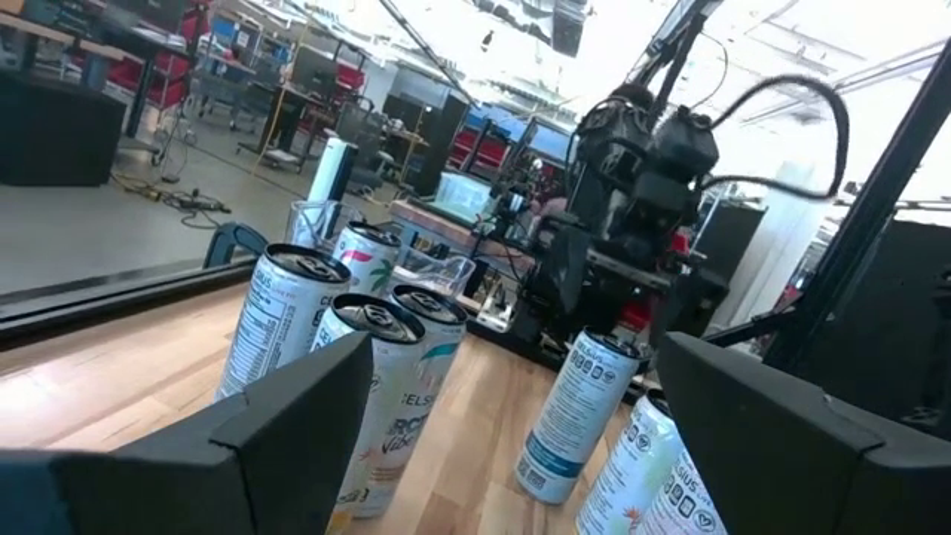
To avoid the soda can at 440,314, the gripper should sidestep right.
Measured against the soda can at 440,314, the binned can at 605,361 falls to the right in the image.
